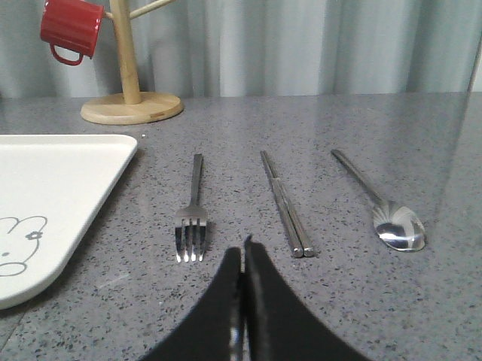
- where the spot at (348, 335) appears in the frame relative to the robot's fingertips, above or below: Below
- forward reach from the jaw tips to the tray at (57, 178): 24.0 cm
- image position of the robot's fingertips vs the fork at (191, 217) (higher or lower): Lower
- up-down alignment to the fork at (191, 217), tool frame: 5.7 cm down
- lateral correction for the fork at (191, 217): Left
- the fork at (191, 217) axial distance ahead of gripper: 14.6 cm
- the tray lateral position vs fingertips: 18.1 cm to the left
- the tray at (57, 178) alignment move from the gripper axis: 18.1 cm to the left; 6.3 cm down
